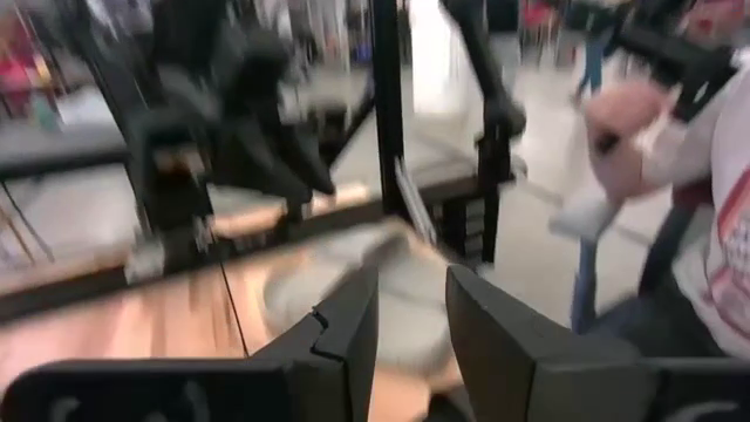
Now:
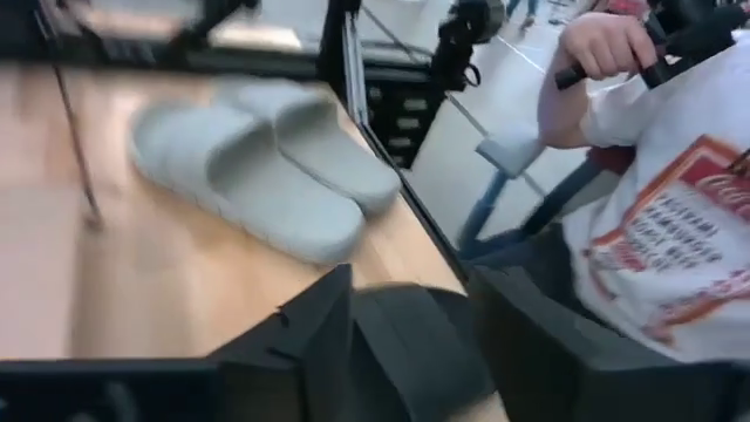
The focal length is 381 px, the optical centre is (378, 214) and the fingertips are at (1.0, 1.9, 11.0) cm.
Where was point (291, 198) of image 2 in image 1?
[386, 319]
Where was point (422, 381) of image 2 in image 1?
out of view
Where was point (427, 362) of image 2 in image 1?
out of view
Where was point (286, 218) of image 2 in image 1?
[385, 336]
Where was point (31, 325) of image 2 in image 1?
out of view
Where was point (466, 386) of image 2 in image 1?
out of view
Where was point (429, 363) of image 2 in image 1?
out of view
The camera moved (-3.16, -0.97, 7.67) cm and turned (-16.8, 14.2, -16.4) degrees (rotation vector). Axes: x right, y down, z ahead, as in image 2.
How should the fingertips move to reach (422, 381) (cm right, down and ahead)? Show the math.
Match in image 1: out of view, so can't triangulate
Estimated depth ≈ 23.7 cm
Right of the camera = (x - centre x) · depth / focal length = (422 - 378) · 23.7 / 381 = 2.7 cm
Down from the camera = (y - centre y) · depth / focal length = (381 - 214) · 23.7 / 381 = 10.4 cm
From the fingertips = (right, down, depth) - fingertips = (2.7, 10.4, 23.7) - (1.0, 1.9, 11.0) = (1.7, 8.5, 12.7) cm
If I closed now, would that point be between the fingertips? no
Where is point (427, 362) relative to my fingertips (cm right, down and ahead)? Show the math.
Match in image 1: out of view, so can't triangulate
Estimated depth ≈ 25.1 cm
Right of the camera = (x - centre x) · depth / focal length = (427 - 378) · 25.1 / 381 = 3.2 cm
Down from the camera = (y - centre y) · depth / focal length = (362 - 214) · 25.1 / 381 = 9.8 cm
From the fingertips = (right, down, depth) - fingertips = (3.2, 9.8, 25.1) - (1.0, 1.9, 11.0) = (2.2, 7.9, 14.1) cm
If I closed now, would that point be between the fingertips? no
